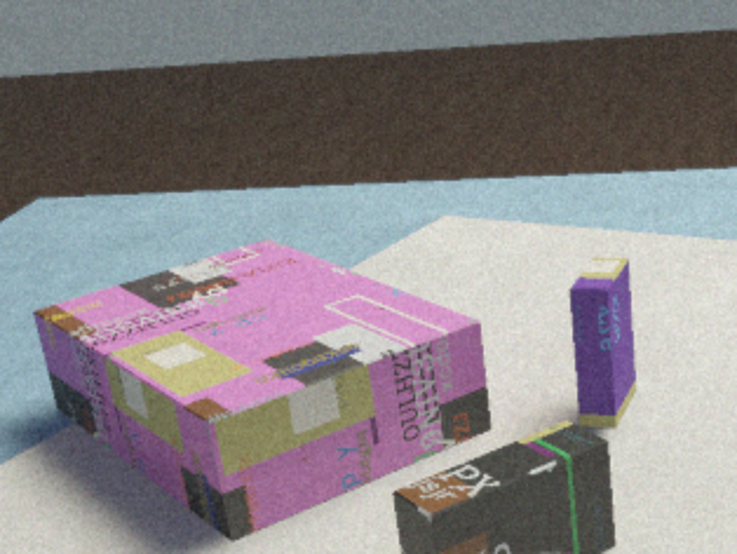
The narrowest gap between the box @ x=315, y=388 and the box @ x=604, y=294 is 0.035 metres.
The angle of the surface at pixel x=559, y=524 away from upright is 0 degrees.
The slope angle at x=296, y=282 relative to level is 0 degrees.
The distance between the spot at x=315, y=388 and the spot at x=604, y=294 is 0.115 metres.
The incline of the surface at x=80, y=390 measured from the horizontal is 90 degrees.
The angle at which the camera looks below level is 19 degrees.
